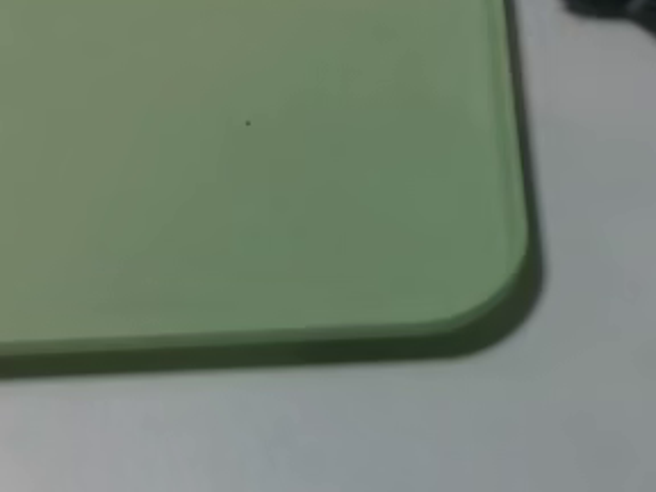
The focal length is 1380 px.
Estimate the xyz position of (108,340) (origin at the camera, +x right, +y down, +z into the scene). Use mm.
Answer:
(-55, 24, 356)

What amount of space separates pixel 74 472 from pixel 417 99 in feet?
0.466

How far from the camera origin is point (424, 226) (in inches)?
14.54

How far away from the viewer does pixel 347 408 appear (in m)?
0.341

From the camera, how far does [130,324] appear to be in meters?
0.358

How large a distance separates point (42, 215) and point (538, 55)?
14.7 centimetres

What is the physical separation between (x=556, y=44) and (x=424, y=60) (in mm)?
39

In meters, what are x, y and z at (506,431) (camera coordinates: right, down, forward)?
(0.044, 0.045, 0.334)

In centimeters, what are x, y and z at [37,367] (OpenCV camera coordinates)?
(-7.3, 3.1, 35.5)

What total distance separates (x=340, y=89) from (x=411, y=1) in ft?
0.130

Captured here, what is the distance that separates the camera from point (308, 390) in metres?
0.345

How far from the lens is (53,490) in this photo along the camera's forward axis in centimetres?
33.4

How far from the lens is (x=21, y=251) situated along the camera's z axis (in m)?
0.374

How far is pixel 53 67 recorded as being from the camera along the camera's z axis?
410mm

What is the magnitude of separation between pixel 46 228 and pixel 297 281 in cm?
6.9

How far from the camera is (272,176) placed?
0.383m

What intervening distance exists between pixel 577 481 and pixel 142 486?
0.104m

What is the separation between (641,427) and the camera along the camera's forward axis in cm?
33.2
